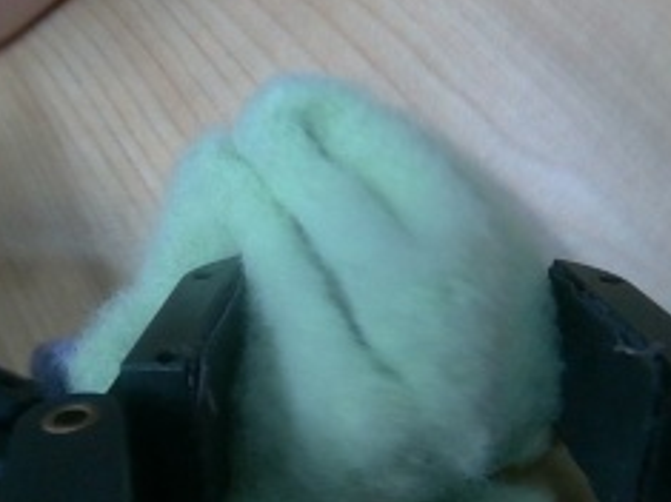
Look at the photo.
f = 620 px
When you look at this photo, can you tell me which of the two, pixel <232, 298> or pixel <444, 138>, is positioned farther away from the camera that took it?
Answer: Pixel <444, 138>.
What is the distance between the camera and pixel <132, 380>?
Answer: Roughly 6.8 cm.
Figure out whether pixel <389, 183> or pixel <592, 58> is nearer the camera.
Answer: Pixel <389, 183>.
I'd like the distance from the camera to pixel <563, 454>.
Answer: Roughly 8.8 cm.
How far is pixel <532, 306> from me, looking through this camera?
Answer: Roughly 8.9 cm.
